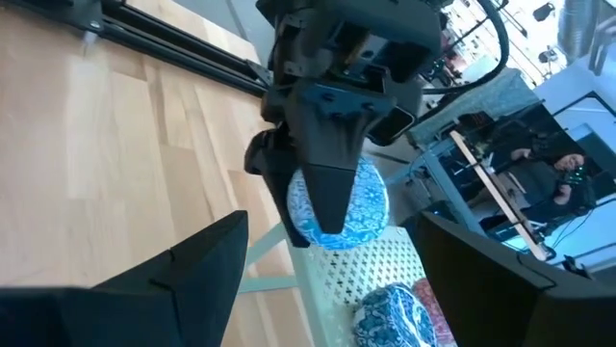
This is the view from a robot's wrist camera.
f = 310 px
How far would I have to move to get from point (40, 123) to point (558, 181) in a straight line in centimeters? Answer in JSON.
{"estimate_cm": 348.4}
I need to know which is nearer the camera, point (558, 181) or point (40, 123). Answer in JSON.
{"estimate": "point (40, 123)"}
depth check: point (419, 30) vs point (181, 100), which is farther
Answer in JSON.
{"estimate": "point (181, 100)"}
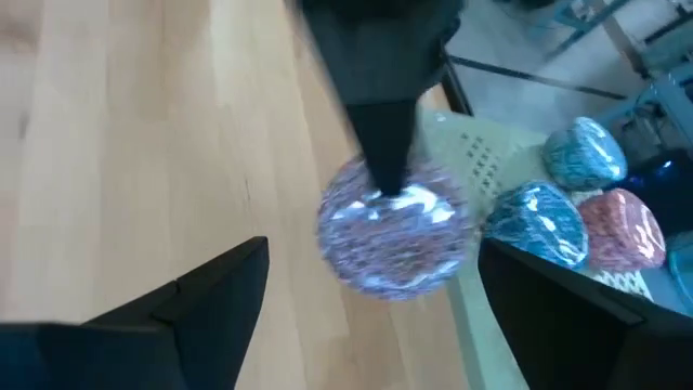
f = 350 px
How far would I have to move to get from point (72, 51) to point (167, 212) in a straight line in centimeters? Answer in JSON.
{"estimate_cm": 16.6}
I need to know which is nearer the camera, point (668, 94) or point (167, 212). Answer in JSON.
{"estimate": "point (167, 212)"}
depth check: point (592, 26) vs point (72, 51), which is farther
Answer in JSON.
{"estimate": "point (592, 26)"}
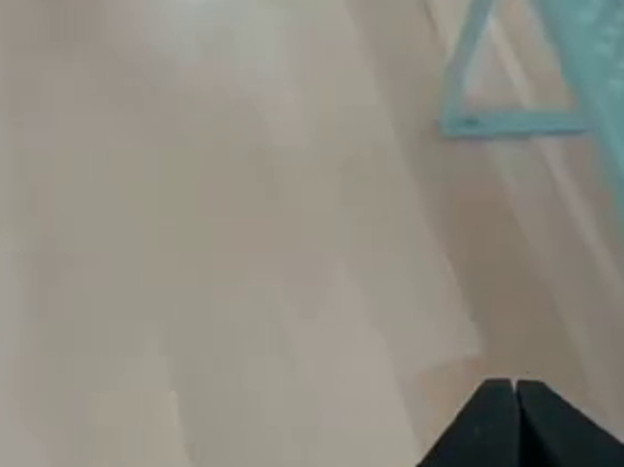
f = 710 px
How far would I have to move to get from point (135, 14) to point (527, 53) in a straight line in centimeters? Answer in JSON.
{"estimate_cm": 22.6}
I need to know which is nearer the camera, point (3, 111) or point (527, 53). Answer in JSON.
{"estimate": "point (3, 111)"}
depth check: point (135, 14) vs point (292, 274), which is farther
Answer in JSON.
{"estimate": "point (135, 14)"}
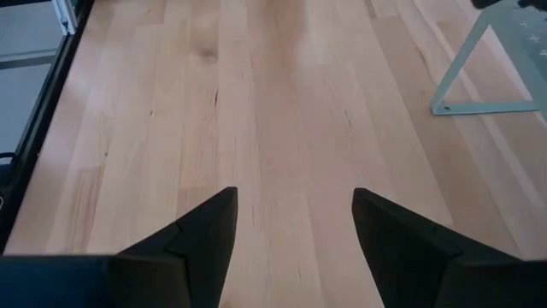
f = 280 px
How far would I have to move to get from point (369, 151) to point (462, 150) in a straight line in centimeters? Answer in JSON.
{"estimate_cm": 10.3}
I need to know which is nearer the camera, point (50, 192) or point (109, 47). Answer in JSON.
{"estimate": "point (50, 192)"}
depth check: point (369, 151) vs point (108, 58), which is farther
Answer in JSON.
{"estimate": "point (108, 58)"}
